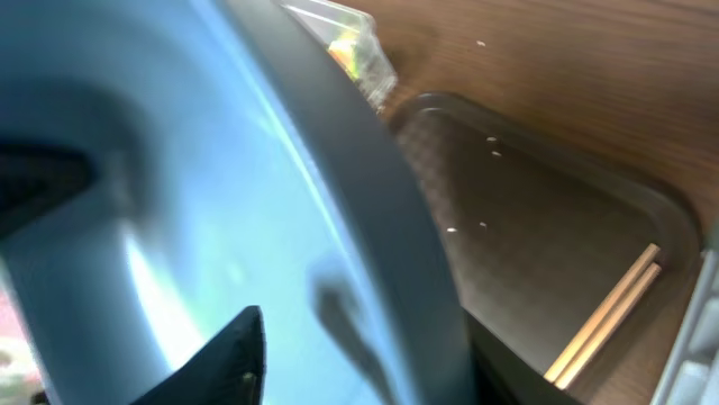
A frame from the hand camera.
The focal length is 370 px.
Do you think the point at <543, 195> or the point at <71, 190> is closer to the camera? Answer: point at <71, 190>
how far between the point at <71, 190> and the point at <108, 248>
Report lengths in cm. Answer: 3.0
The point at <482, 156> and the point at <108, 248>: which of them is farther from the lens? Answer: point at <482, 156>
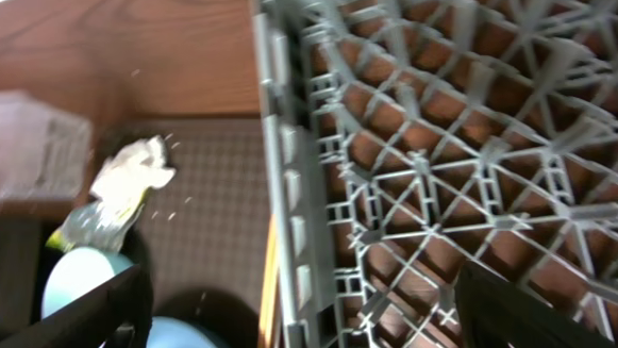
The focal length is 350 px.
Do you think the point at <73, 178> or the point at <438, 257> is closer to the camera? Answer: point at <438, 257>
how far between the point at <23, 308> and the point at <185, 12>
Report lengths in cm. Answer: 44.3
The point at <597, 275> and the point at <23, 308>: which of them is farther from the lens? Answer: point at <23, 308>
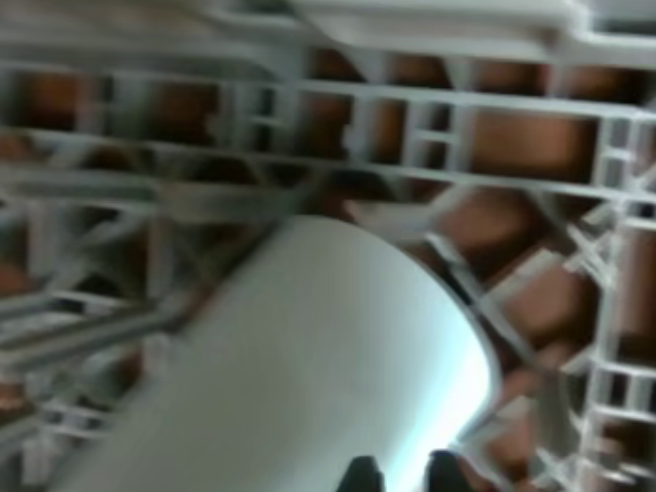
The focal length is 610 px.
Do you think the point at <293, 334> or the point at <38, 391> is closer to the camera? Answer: point at <293, 334>
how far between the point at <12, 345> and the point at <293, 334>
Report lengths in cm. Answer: 10.1
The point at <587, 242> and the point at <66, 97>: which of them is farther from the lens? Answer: point at <66, 97>
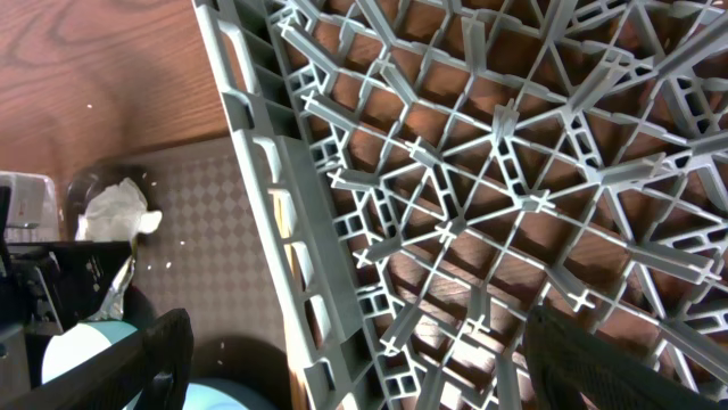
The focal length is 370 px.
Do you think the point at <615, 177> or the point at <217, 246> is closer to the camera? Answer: point at <615, 177>
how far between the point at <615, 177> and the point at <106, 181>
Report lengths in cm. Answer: 48.9
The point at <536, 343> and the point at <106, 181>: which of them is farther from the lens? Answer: point at <106, 181>
